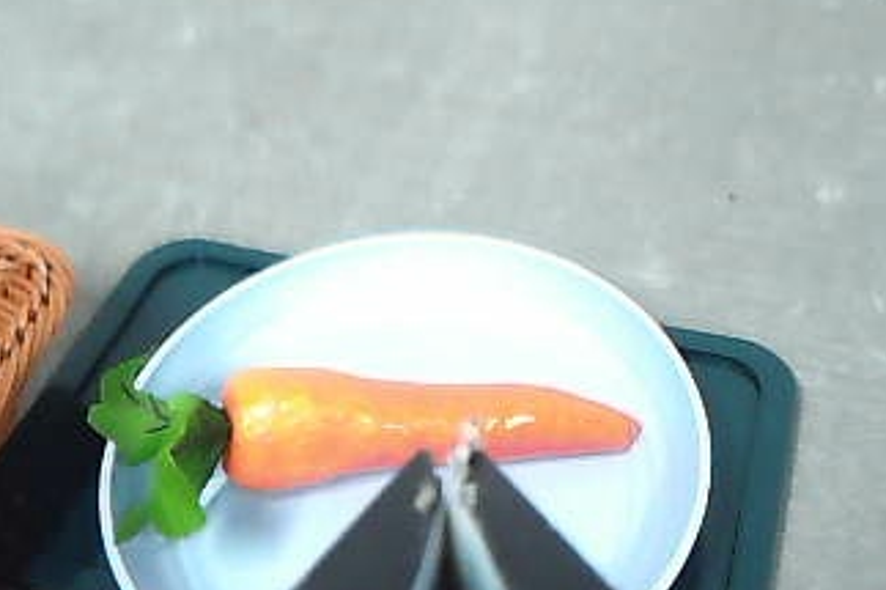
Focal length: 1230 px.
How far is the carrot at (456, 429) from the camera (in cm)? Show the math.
Physical span ≈ 13.7 cm
Edges: (229, 429), (640, 429)
Span in the image = 640 − 229 = 411 px
Depth = focal length × physical span / span in the image = 1230 × 13.7 / 411 = 41.0 cm
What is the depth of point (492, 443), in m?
0.406
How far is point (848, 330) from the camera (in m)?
0.466
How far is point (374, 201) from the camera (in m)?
0.536
